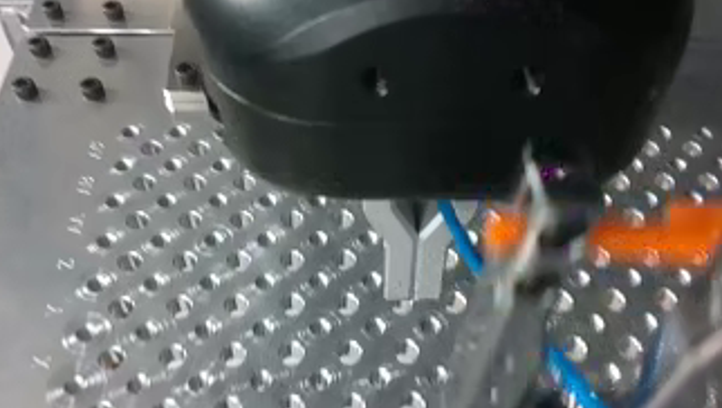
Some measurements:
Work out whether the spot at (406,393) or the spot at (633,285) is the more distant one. The spot at (633,285) is the more distant one.
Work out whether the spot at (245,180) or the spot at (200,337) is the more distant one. The spot at (245,180) is the more distant one.
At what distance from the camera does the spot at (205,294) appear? Close to 24.7cm.
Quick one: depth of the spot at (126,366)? Looks like 22.7cm.
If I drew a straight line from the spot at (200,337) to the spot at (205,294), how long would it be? Looks like 1.8cm.
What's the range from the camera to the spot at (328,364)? That's 23.1cm.
